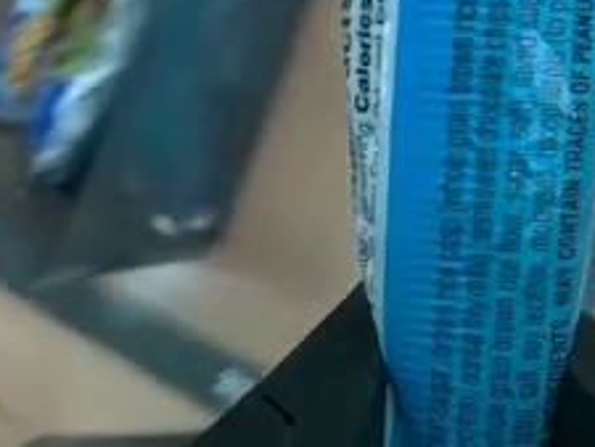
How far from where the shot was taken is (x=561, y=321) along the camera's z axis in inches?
3.06

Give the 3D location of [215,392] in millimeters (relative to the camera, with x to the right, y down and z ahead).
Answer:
(-30, 63, 334)

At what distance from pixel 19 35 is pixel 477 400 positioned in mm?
318

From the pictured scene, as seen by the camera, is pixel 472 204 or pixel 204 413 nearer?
pixel 472 204

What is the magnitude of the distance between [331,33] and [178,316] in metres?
0.125

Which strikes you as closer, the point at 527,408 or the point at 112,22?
the point at 527,408

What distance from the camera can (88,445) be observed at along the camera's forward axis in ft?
1.200

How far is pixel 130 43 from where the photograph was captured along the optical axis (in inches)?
13.36

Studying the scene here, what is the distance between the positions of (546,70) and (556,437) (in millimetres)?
37

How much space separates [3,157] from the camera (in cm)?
39.4

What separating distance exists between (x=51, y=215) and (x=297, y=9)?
0.141 m

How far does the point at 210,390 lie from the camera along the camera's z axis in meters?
0.335

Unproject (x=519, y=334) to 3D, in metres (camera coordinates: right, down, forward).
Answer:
(0.020, 0.010, 0.078)

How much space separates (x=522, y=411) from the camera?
8.0cm

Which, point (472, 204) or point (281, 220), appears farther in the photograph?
point (281, 220)

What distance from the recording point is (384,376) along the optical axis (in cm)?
8.1

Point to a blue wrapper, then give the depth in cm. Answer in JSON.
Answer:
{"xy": [474, 104], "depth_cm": 7.4}

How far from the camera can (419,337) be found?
8.0 cm
